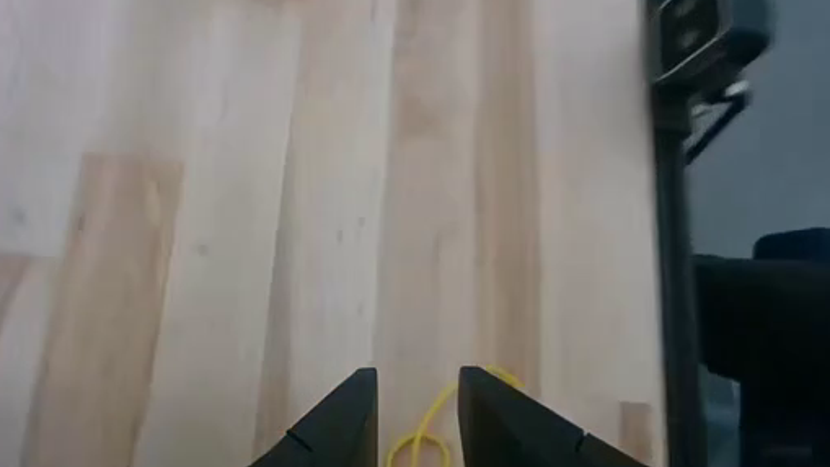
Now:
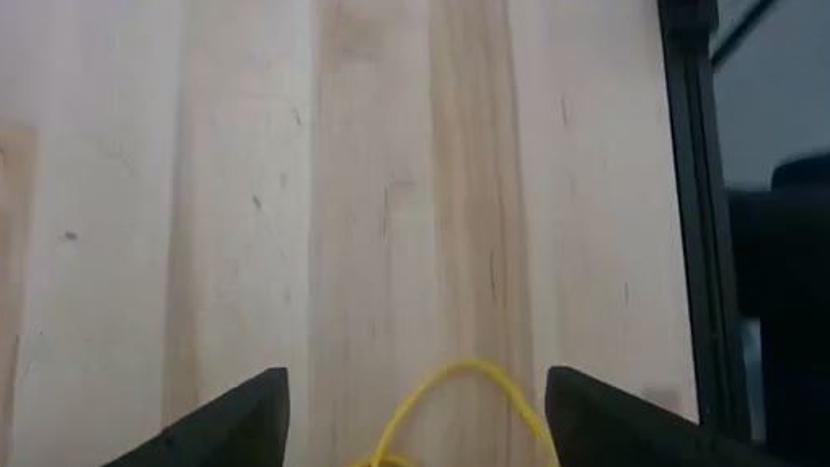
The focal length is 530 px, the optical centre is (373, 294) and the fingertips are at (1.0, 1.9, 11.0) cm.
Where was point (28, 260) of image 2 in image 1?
[170, 265]
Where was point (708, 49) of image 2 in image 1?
[683, 144]
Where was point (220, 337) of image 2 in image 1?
[308, 335]
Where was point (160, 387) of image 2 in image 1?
[260, 368]
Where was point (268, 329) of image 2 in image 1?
[344, 331]
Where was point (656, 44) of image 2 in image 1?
[643, 139]
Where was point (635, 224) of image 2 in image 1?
[622, 278]
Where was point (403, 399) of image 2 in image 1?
[440, 393]
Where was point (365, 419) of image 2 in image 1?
[411, 405]
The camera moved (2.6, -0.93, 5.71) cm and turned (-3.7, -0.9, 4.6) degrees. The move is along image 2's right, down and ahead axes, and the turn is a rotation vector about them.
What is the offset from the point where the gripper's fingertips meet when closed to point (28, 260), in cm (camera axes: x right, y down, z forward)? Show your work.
Same point in image 1: (170, 265)
Lens distortion: small
Without the rotation = (170, 265) rotated by (3.7, 0.9, -4.6) degrees = (176, 247)
Shift in x = 176 - 28 = 148 px
Pixels from centre = 176 - 373 = -197 px
Depth = (focal length · move right - pixels from centre · move ahead) / shift = (530 · 2.6 - (-197) · 5.71) / 148 = (1378 - (-1124.87)) / 148 = 2502.87 / 148 = 16.9 cm
Right of the camera = (x - centre x) · depth / focal length = (28 - 373) · 16.9 / 530 = -11.0 cm
Down from the camera = (y - centre y) · depth / focal length = (260 - 294) · 16.9 / 530 = -1.1 cm
Offset = (right, down, depth) - fingertips = (-11.0, -1.1, 16.9) - (1.0, 1.9, 11.0) = (-12.0, -3.0, 5.9) cm
Between the fingers? no
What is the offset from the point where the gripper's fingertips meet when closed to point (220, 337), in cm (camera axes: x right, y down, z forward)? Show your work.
Same point in image 1: (308, 335)
Lens distortion: small
Without the rotation = (308, 335) rotated by (3.7, 0.9, -4.6) degrees = (319, 305)
Shift in x = 319 - 220 = 99 px
Pixels from centre = 319 - 373 = -54 px
Depth = (focal length · move right - pixels from centre · move ahead) / shift = (530 · 2.6 - (-54) · 5.71) / 99 = (1378 - (-308.34)) / 99 = 1686.34 / 99 = 17.0 cm
Right of the camera = (x - centre x) · depth / focal length = (220 - 373) · 17.0 / 530 = -4.9 cm
Down from the camera = (y - centre y) · depth / focal length = (337 - 294) · 17.0 / 530 = 1.4 cm
Offset = (right, down, depth) - fingertips = (-4.9, 1.4, 17.0) - (1.0, 1.9, 11.0) = (-5.9, -0.5, 6.0) cm
Between the fingers? no
